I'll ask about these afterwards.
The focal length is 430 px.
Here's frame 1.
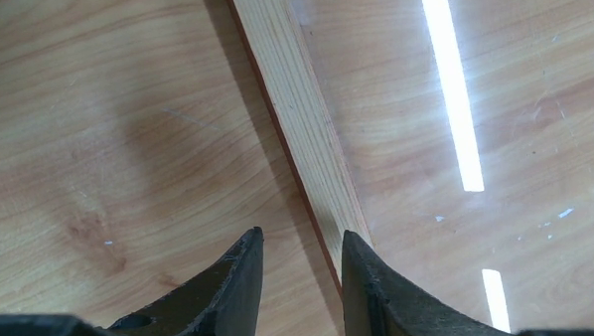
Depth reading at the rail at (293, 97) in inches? 6.2
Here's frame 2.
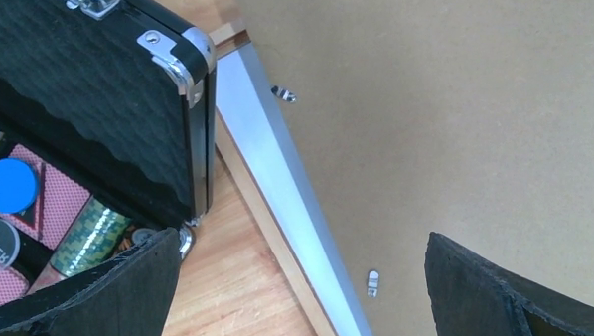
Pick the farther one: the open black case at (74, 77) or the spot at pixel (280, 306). spot at pixel (280, 306)
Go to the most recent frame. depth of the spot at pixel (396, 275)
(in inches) 13.7
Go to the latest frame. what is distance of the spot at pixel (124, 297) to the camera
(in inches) 4.0
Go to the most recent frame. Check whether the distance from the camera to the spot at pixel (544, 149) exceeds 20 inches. no
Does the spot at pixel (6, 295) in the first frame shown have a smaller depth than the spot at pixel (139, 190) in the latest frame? yes
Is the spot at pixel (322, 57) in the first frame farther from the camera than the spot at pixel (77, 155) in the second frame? no
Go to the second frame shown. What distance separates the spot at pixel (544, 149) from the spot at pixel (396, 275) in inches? 5.9
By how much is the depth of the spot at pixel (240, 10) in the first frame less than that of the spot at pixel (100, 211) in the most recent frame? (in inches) 8.6
